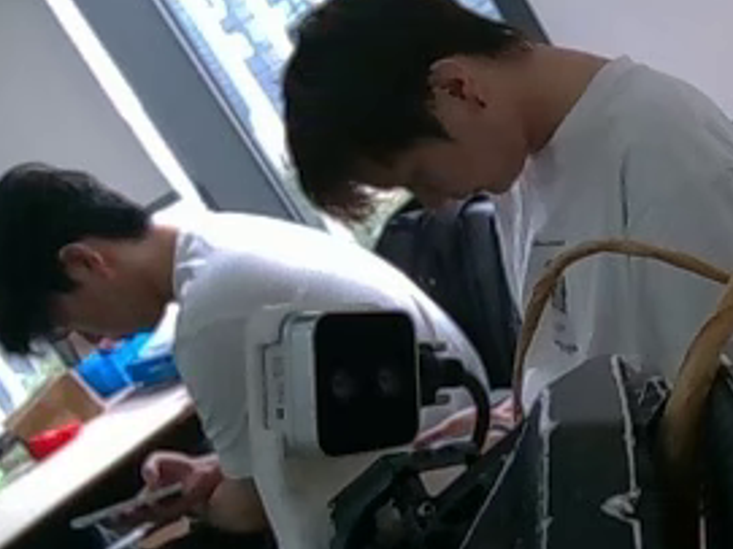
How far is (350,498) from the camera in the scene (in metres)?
0.311

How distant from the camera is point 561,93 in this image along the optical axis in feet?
2.957

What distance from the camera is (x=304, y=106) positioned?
0.925m

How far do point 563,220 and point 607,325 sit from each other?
102mm

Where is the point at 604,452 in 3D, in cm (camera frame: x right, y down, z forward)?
(1.7, 1.3, 7.3)

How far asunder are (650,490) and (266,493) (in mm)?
263

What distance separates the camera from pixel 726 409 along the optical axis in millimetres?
80

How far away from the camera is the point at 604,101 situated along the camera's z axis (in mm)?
880

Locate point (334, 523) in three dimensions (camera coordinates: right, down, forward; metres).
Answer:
(-0.009, 0.071, 0.312)

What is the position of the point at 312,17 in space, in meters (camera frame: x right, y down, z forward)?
(-0.044, -0.219, 0.928)

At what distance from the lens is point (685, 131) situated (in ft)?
2.801

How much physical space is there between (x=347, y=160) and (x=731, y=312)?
848 millimetres

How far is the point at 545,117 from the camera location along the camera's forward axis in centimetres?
90.4

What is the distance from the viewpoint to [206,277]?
3.760 ft

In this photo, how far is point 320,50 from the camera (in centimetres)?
91.5

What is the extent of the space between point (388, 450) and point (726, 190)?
24.61 inches
